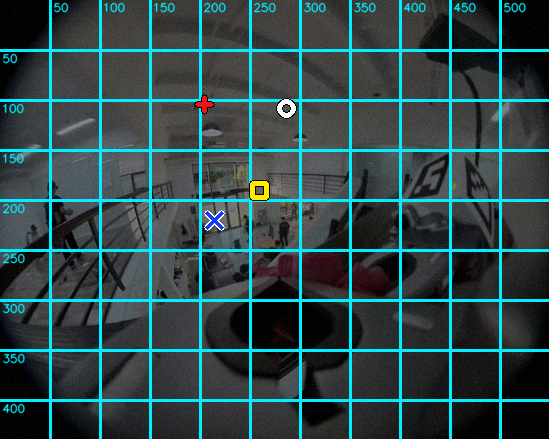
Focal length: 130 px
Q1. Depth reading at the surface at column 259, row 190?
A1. In camera coordinates, the surface at column 259, row 190 has a depth of 8.4 m.

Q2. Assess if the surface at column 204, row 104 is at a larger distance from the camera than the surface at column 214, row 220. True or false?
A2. False.

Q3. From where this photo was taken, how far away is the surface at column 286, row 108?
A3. From the lens, the surface at column 286, row 108 is about 4.1 m away.

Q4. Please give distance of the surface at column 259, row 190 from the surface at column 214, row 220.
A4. The vector from the surface at column 259, row 190 to the surface at column 214, row 220 has a length of 3.5 m.

